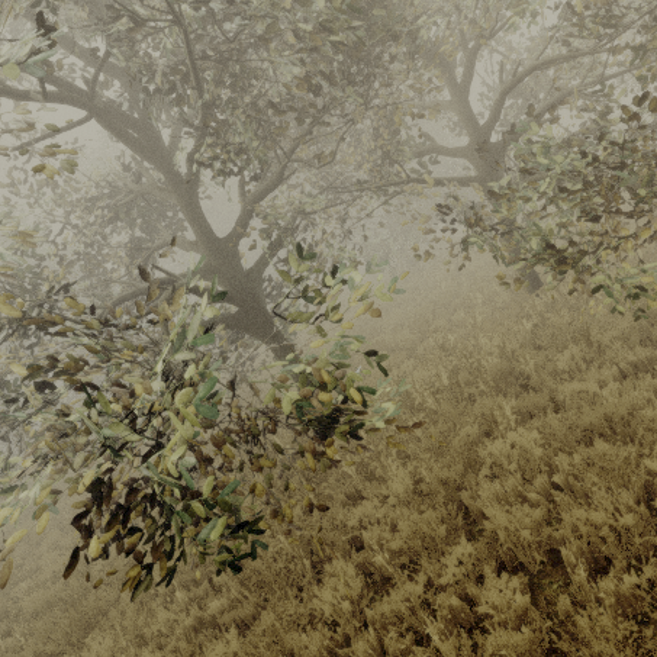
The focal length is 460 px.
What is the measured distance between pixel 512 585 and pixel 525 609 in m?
0.19

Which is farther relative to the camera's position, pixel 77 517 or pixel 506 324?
pixel 506 324

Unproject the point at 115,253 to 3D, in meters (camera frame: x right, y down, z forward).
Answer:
(-5.62, -2.05, 12.44)

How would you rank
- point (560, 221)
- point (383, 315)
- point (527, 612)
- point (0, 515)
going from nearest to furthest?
point (527, 612), point (0, 515), point (560, 221), point (383, 315)

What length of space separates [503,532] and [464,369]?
4193 mm

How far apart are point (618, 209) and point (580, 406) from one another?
255 cm

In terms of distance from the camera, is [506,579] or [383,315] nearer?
[506,579]

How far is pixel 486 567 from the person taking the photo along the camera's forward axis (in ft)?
14.5

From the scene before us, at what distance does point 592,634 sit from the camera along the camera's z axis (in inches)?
124

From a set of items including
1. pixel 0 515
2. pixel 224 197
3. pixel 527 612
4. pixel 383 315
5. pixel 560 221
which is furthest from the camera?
pixel 224 197

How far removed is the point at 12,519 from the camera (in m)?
4.46

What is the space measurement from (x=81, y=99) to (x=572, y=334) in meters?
8.48

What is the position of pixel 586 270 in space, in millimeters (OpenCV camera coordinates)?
(3510, -807, 6101)

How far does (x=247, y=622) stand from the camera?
18.6ft

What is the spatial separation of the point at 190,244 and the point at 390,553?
649 centimetres

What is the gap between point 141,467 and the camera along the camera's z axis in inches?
107

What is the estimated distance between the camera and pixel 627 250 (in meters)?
5.11

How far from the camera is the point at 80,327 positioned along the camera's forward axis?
4.51 meters

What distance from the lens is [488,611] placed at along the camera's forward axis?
12.7 ft

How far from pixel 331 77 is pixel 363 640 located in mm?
6705

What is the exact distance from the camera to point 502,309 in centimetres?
1188

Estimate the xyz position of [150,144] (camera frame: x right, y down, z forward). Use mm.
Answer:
(-3183, -3332, 8254)

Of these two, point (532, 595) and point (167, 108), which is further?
point (167, 108)
